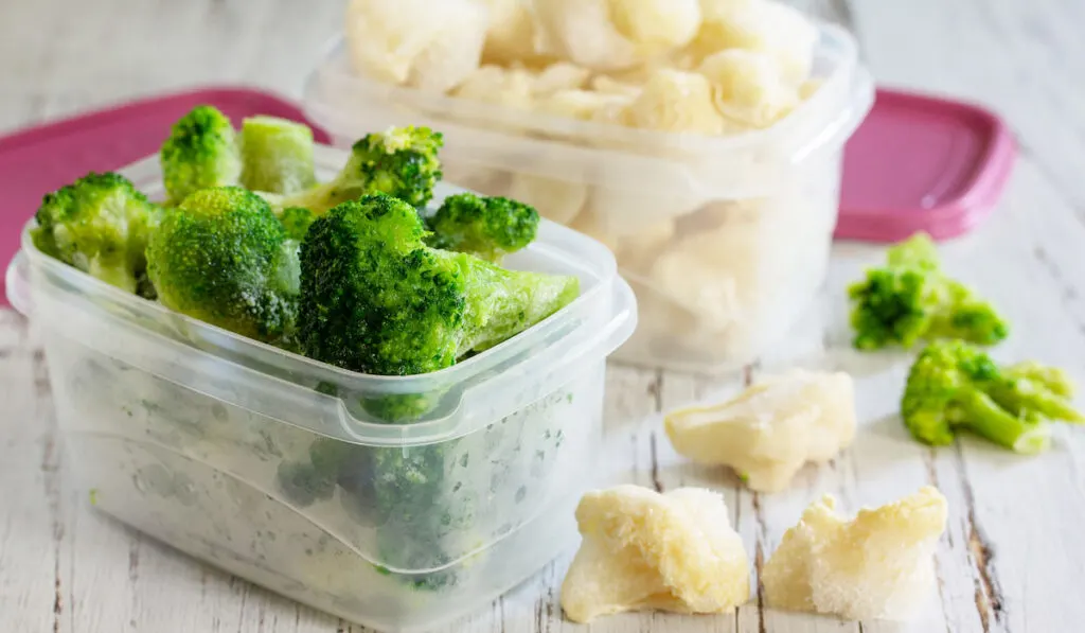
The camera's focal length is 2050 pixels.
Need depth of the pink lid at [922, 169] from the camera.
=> Approx. 24.9 inches
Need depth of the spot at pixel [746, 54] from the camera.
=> Approx. 20.1 inches
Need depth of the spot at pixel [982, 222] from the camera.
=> Approx. 24.2 inches
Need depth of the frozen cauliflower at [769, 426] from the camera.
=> Approx. 18.9 inches
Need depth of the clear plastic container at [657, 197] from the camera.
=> Approx. 20.2 inches
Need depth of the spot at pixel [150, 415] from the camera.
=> Approx. 17.3 inches
